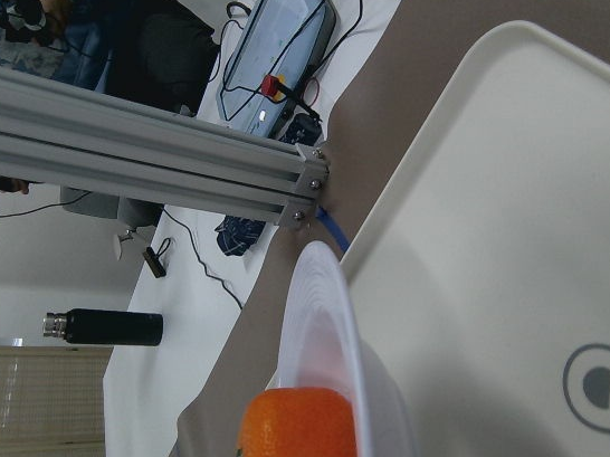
Say the depth of point column 486, row 239. Use inches. Roughly is fine. Answer: It's about 11 inches away.
Along the viewing direction, how far away is point column 393, row 171, in inches? Roughly is fine. Answer: Point column 393, row 171 sits about 14 inches away.
Quick one: depth of point column 457, row 286, in inches? Roughly is fine. Answer: 11 inches.
Report the depth value at point column 562, row 438. Use inches. Roughly is fine. Answer: 9 inches or so.
Depth reading at point column 596, row 345, in inches? Roughly is fine. Answer: 8 inches, roughly.
